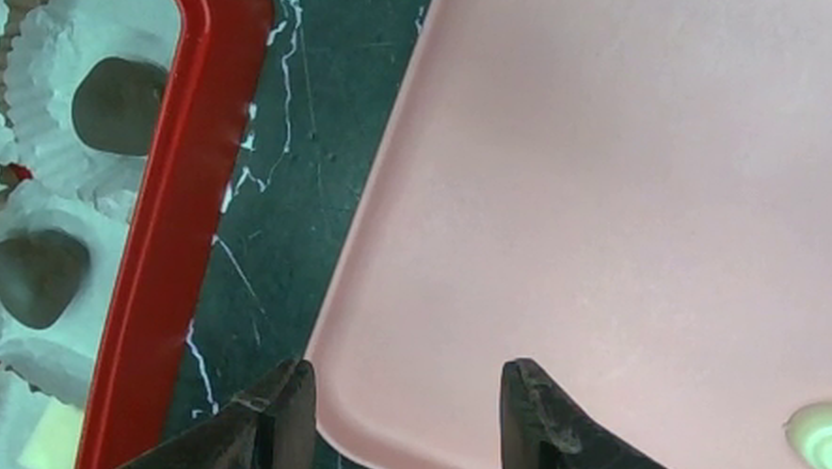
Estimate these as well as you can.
Which border of the image, right or left, is nearer to the pink tray located at (746, 213)?

Right

In standard image coordinates, is the x value of the pink tray located at (746, 213) greater than half the image width?

Yes

